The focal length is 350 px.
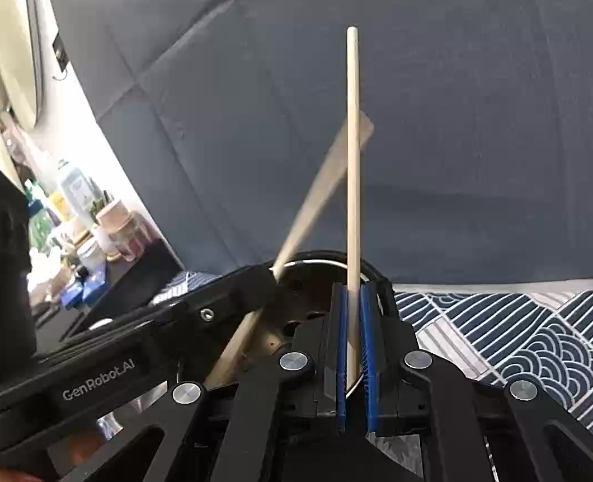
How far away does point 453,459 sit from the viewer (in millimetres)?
49

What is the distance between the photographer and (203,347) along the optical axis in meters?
0.16

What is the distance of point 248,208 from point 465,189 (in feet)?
0.78

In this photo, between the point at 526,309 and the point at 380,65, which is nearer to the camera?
the point at 380,65

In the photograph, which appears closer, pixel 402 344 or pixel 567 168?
pixel 402 344

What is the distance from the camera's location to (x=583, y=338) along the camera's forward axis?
0.636 ft

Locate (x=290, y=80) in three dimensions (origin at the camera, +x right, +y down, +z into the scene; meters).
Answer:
(-0.007, -0.125, 0.251)

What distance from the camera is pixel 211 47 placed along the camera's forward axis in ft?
0.87

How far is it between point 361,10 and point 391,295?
0.18m

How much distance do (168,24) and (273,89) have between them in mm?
140

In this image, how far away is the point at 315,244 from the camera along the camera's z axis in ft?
1.21

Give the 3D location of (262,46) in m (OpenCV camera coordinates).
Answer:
(-0.031, -0.152, 0.241)

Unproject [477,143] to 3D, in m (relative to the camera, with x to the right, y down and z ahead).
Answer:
(0.123, -0.066, 0.206)

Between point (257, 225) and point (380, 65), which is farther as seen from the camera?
point (257, 225)

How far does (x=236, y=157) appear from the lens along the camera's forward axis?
343 mm

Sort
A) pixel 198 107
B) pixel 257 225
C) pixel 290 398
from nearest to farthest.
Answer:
pixel 290 398, pixel 198 107, pixel 257 225

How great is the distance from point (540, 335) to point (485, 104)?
189mm

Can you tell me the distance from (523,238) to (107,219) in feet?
1.99

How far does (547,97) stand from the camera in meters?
0.16

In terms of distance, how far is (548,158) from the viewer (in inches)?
7.18

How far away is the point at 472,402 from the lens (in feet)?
0.21

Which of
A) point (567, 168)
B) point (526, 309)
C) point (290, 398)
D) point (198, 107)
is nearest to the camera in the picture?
point (290, 398)

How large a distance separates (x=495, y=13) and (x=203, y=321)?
235 millimetres
